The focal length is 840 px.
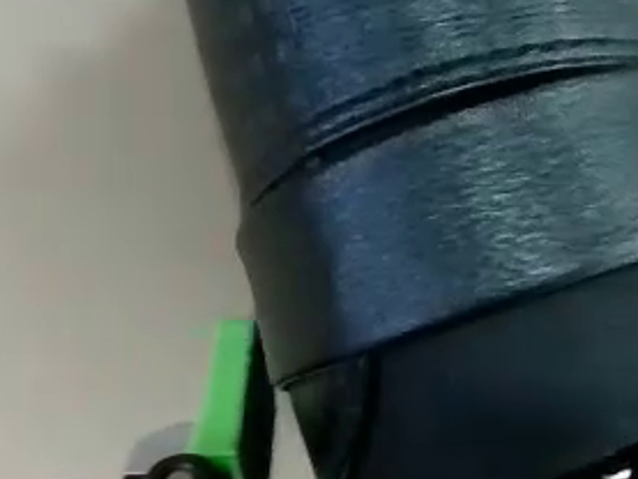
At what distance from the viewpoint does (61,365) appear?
7.10 inches

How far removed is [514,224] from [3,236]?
0.372 ft

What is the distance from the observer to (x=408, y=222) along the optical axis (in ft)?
0.303

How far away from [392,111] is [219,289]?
9.4cm

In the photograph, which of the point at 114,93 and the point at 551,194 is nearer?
the point at 551,194

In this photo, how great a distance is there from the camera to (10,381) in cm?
18.0

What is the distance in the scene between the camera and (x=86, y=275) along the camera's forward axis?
17.1 centimetres

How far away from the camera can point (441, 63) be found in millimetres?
90

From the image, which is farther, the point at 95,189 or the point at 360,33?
the point at 95,189

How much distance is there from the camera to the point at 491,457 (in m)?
0.093

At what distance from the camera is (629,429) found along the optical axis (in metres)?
0.090

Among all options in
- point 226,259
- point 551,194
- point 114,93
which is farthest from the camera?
point 226,259

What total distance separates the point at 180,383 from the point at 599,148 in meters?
0.125

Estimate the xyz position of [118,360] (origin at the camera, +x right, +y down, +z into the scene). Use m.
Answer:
(-0.044, 0.028, 0.183)

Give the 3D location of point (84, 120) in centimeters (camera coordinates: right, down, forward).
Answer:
(-4.5, -2.2, 15.6)

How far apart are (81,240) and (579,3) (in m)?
0.113

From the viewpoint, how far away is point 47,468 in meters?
0.193

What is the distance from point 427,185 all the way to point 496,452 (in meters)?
0.032

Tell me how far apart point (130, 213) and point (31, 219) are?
0.067 feet

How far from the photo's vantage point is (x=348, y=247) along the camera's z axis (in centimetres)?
9.6

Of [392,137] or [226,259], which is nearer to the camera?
[392,137]

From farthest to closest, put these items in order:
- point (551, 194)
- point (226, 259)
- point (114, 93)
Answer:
point (226, 259) > point (114, 93) > point (551, 194)

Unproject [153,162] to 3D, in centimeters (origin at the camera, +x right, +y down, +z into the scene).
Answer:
(-3.3, -1.5, 16.2)
